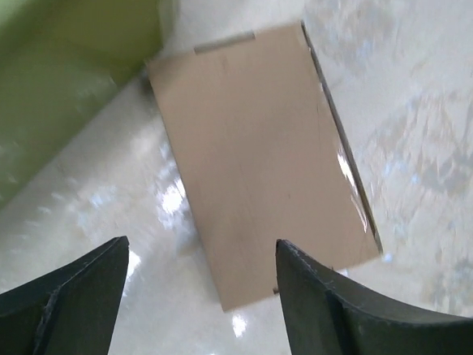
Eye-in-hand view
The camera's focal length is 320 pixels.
Measured sideways from the fingers, the position of the box at x=266, y=164 is 46 millimetres right.
Ignoring sideways offset, the box at x=266, y=164 is ahead of the fingertips along the gripper's axis by 98 millimetres.
